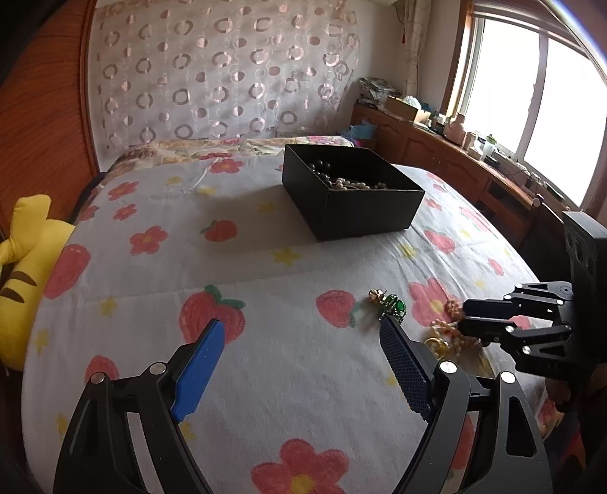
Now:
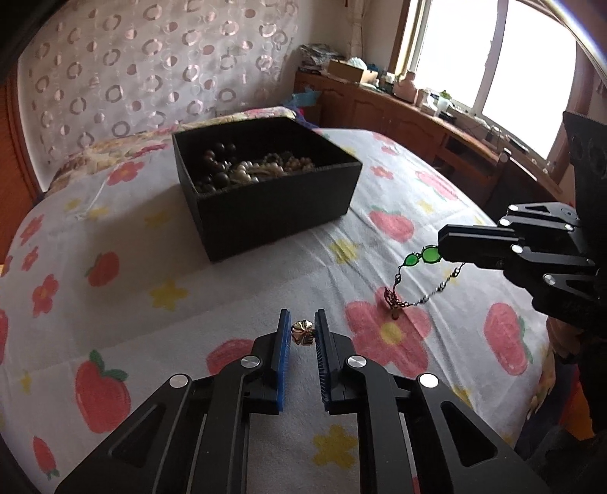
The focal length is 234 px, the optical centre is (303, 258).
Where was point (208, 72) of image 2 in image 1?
[273, 92]
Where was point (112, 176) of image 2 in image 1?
[214, 167]
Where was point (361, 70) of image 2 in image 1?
[416, 109]
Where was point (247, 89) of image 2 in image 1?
[308, 115]
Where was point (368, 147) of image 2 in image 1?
[423, 183]
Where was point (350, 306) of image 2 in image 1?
[411, 284]
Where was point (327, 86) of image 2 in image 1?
[383, 121]
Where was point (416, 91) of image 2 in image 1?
[465, 134]
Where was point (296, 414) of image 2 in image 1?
[377, 343]
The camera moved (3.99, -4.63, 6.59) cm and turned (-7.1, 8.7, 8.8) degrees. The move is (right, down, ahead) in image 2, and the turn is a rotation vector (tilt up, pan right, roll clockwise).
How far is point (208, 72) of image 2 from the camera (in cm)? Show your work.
Match in image 1: (273, 92)
Lens distortion: too large to triangulate
Depth ≈ 128.5 cm
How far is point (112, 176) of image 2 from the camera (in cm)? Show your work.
Match in image 1: (214, 167)
Lens distortion: too large to triangulate
Depth ≈ 21.2 cm
